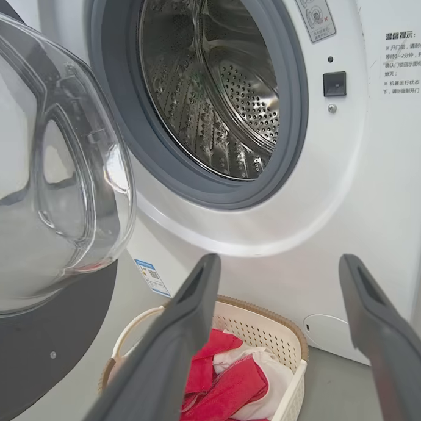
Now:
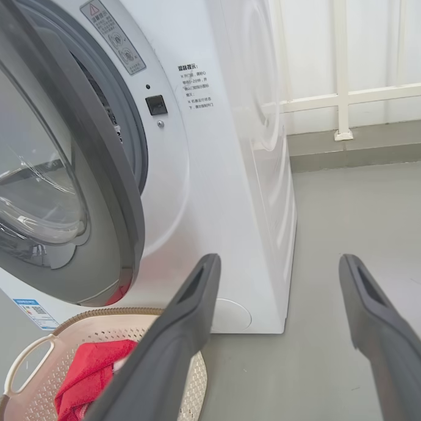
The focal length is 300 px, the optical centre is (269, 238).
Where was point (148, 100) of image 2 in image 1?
[326, 77]
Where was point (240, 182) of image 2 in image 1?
[418, 196]
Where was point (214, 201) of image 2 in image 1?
[372, 212]
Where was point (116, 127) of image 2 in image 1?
[278, 106]
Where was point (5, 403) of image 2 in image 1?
[111, 367]
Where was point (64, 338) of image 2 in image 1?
hidden
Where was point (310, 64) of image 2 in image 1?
out of view
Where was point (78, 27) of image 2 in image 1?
out of view
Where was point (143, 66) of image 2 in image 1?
[333, 31]
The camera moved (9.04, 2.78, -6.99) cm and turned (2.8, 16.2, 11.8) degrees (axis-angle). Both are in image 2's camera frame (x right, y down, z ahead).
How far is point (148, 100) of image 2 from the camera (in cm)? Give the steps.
In image 1: (326, 77)
Lens distortion: small
With the camera's turn undone = (326, 77) rotated by (-2.8, -16.2, -11.8) degrees = (209, 96)
Parallax in x = 209 - 148 = 61 px
Pixels from centre = 209 - 269 = -60 px
Depth = (focal length * move right - pixels from centre * move ahead) / parallax = (300 * 9.04 - (-60) * (-6.99)) / 61 = (2712 - 419.4) / 61 = 2292.6 / 61 = 37.6 cm
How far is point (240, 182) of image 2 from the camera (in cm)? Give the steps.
In image 1: (418, 196)
Lens distortion: small
With the camera's turn undone = (418, 196) rotated by (-2.8, -16.2, -11.8) degrees = (314, 195)
Parallax in x = 314 - 240 = 74 px
Pixels from centre = 314 - 269 = 45 px
Depth = (focal length * move right - pixels from centre * move ahead) / parallax = (300 * 9.04 - 45 * (-6.99)) / 74 = (2712 - (-314.55)) / 74 = 3026.55 / 74 = 40.9 cm
